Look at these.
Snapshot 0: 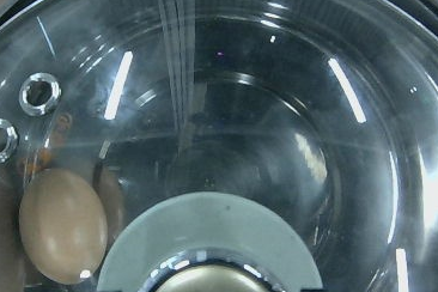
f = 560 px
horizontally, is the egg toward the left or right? left
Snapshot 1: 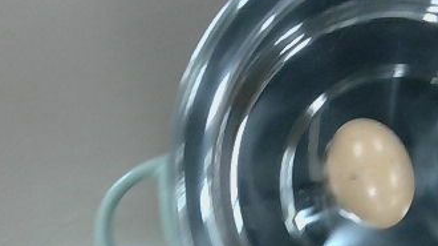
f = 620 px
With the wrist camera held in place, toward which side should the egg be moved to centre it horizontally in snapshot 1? left
